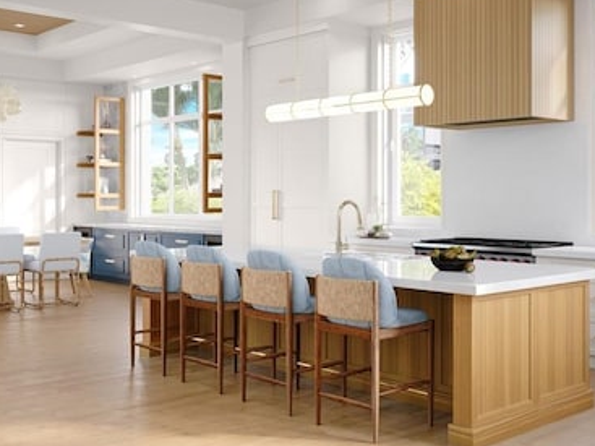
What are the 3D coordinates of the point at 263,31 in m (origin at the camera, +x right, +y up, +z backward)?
(-0.34, 1.92, -8.04)

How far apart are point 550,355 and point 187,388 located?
215cm

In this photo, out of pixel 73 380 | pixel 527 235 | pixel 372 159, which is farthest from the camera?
pixel 372 159

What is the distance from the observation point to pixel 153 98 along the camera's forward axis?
37.7 feet

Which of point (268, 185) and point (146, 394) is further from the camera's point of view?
point (268, 185)

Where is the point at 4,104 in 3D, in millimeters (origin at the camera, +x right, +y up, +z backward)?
(-3153, 1271, -8571)

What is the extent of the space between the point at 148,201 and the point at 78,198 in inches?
44.1

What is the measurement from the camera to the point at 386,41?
7769 mm

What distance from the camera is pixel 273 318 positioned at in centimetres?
463

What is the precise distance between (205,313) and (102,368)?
2.80 ft

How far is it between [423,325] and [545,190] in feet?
8.75

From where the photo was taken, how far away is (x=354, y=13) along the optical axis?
23.8 ft

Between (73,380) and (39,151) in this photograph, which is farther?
(39,151)

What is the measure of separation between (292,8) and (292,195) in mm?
1798

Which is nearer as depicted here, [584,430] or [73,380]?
[584,430]

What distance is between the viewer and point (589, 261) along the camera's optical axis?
5587 millimetres

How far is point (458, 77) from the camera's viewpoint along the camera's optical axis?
246 inches

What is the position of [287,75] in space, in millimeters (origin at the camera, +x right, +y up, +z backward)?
(-95, 1440, -7835)

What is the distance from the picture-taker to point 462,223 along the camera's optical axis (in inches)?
275

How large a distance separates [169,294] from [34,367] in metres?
1.13

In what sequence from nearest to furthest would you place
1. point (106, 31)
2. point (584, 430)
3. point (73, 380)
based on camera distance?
point (584, 430), point (73, 380), point (106, 31)

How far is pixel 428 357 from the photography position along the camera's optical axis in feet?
14.4

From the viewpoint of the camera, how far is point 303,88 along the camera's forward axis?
7699 millimetres
